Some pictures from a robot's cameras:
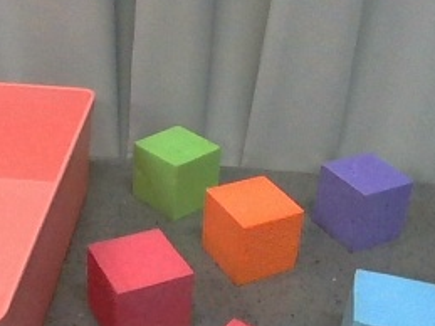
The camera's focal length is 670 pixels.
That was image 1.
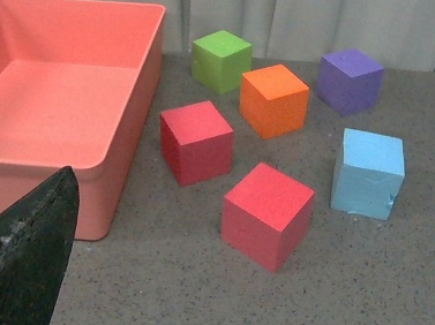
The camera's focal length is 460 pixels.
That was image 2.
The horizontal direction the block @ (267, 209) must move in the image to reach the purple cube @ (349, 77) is right.
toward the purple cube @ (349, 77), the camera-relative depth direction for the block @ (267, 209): farther
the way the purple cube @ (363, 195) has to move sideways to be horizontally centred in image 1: left.
